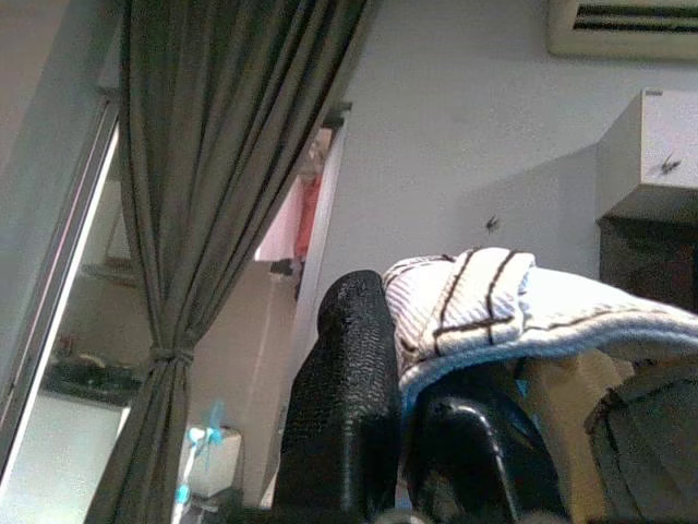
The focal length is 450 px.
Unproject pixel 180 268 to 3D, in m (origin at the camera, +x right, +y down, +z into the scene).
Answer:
(-0.470, 0.018, 1.240)

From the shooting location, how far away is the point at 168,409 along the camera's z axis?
1160 mm

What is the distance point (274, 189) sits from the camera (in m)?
1.33

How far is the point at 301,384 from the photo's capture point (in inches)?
2.64

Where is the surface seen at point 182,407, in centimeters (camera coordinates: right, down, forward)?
(-44.0, 38.6, 117.3)

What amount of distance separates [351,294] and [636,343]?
0.142ft

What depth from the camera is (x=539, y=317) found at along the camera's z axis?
6.2 centimetres

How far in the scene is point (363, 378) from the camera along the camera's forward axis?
6.1 cm

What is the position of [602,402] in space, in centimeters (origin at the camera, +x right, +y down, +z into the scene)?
(4.8, 2.6, 8.3)

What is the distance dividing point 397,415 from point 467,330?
0.01 metres

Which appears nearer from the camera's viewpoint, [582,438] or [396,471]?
[396,471]

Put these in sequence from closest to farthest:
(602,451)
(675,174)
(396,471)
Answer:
(396,471) → (602,451) → (675,174)

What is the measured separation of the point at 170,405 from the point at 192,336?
0.605 ft

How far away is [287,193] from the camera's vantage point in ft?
4.44

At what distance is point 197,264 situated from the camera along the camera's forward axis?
4.161 feet

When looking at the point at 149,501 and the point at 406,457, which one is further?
the point at 149,501

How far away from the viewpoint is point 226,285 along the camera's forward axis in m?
1.26

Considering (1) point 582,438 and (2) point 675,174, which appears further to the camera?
(2) point 675,174

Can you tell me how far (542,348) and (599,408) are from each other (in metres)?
0.04

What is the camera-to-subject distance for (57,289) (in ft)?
4.69

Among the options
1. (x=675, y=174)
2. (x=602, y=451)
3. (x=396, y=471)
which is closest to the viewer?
(x=396, y=471)
